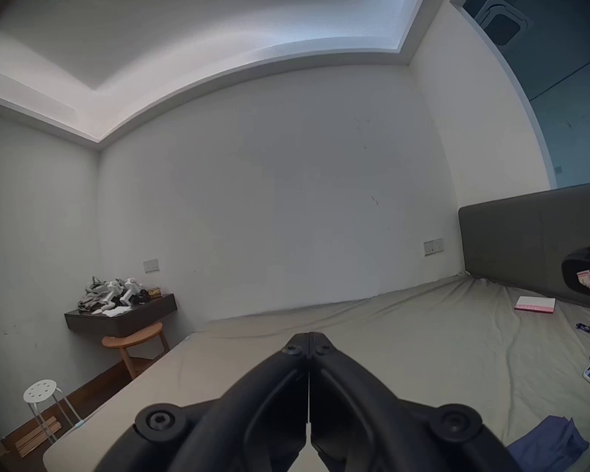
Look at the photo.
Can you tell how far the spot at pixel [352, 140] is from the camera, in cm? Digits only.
137
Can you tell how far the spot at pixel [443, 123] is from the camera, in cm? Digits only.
120
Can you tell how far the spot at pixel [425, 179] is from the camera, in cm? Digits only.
132
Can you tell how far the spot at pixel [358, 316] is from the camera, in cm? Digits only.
108
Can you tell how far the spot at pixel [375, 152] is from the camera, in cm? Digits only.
135
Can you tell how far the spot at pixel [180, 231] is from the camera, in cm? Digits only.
148
